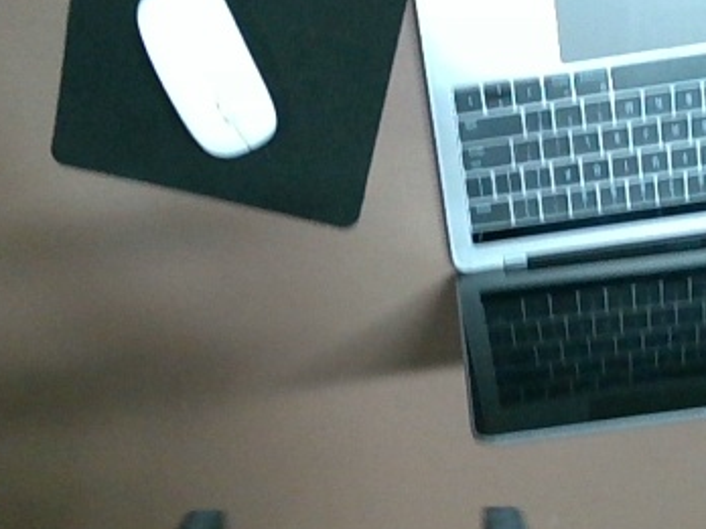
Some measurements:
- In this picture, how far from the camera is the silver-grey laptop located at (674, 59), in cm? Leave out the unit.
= 47.2
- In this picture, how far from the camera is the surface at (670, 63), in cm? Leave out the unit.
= 47.3
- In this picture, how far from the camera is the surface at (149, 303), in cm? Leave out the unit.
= 55.1
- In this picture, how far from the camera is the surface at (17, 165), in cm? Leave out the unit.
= 53.3
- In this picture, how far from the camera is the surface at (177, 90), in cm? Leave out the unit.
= 48.8
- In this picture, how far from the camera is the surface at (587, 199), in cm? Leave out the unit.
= 50.1
